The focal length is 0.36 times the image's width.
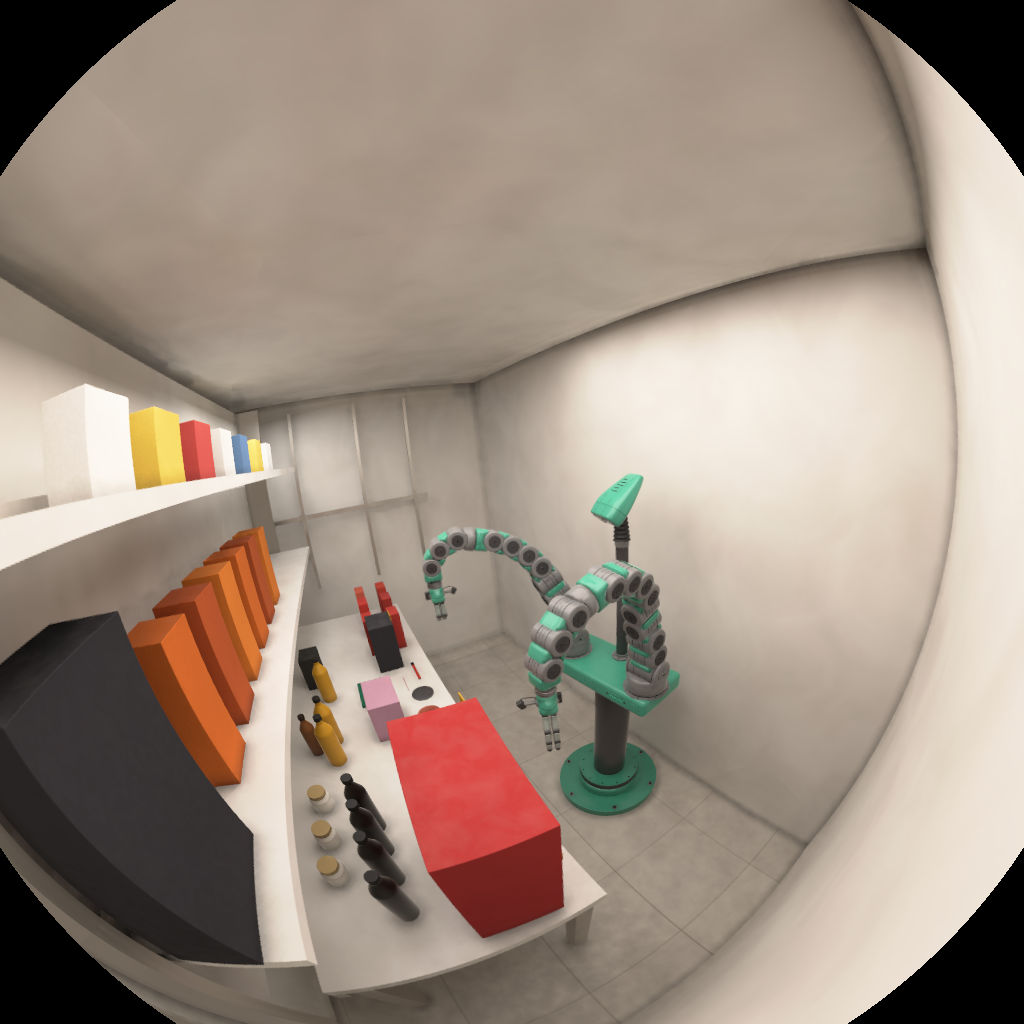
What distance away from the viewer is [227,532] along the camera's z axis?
4.975 ft

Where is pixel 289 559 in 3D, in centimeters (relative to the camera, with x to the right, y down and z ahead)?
(-137.4, 29.3, 198.2)

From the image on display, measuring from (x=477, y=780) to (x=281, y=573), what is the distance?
168.0 centimetres

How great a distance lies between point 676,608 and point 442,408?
232.5 centimetres

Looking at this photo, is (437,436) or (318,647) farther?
(437,436)

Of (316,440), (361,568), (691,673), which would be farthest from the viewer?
(361,568)

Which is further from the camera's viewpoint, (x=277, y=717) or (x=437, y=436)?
(x=437, y=436)

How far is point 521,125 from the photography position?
13.77 inches

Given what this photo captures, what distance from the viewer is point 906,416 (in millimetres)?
579

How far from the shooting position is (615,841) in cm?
121.8

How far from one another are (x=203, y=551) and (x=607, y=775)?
2.176m

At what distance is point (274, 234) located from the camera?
19.78 inches

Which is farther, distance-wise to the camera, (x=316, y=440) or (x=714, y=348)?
(x=316, y=440)

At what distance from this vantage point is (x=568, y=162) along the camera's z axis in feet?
1.483

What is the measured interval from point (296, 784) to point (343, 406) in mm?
2487

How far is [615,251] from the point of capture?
0.832 meters

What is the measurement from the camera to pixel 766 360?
0.963m

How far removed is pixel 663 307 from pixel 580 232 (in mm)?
726

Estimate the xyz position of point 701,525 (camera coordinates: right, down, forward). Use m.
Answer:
(0.771, 0.055, 1.367)

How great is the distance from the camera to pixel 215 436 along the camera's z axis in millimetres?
871

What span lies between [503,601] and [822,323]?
3.151 m

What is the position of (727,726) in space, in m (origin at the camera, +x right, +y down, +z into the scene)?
(1.002, 0.997, 1.309)

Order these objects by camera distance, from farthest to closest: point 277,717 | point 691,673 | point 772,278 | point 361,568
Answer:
point 361,568, point 691,673, point 772,278, point 277,717
